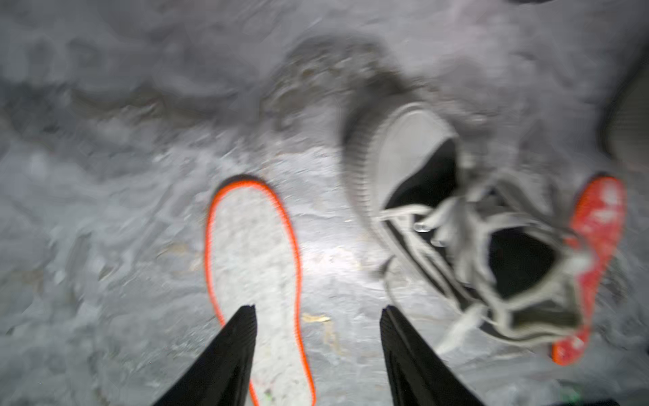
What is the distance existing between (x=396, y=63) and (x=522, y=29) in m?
0.126

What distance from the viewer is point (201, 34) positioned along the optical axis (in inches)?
6.05

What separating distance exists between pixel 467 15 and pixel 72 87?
0.297 m

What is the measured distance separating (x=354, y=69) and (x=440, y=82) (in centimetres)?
7.9

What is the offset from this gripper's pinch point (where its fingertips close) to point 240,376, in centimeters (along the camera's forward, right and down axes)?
(-1.3, -2.9, 1.3)

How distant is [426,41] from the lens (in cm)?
18.6

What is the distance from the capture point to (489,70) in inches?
7.98

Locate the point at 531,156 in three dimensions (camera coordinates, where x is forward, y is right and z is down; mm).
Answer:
(231, 216, -34)

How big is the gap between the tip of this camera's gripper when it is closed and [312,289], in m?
0.120

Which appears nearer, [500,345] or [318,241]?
[318,241]

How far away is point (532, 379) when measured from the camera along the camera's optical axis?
0.308 metres

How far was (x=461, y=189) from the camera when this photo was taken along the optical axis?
0.500ft

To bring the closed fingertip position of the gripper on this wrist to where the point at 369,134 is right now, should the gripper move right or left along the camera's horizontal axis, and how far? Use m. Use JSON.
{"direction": "right", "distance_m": 0.035}

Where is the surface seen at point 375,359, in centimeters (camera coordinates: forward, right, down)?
(24.3, 6.0, 16.8)

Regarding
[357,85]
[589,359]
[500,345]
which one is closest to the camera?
[357,85]

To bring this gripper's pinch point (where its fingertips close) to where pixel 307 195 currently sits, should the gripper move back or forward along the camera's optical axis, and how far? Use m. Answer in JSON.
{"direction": "forward", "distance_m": 0.096}

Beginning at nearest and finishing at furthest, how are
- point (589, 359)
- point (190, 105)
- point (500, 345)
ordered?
point (190, 105) → point (500, 345) → point (589, 359)

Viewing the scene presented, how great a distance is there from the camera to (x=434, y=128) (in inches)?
6.27

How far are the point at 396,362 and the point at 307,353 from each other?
0.174m

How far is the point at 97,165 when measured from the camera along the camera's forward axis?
157 millimetres

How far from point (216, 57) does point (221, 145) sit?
5.7 centimetres

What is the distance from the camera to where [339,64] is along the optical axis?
17.6 cm

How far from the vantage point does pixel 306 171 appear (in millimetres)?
187

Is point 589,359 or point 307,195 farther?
point 589,359

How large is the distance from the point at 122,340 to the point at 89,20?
21.9 centimetres

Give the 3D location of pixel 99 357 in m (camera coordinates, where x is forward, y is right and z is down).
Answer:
(0.184, -0.178, 0.126)

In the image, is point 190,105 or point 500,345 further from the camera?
point 500,345
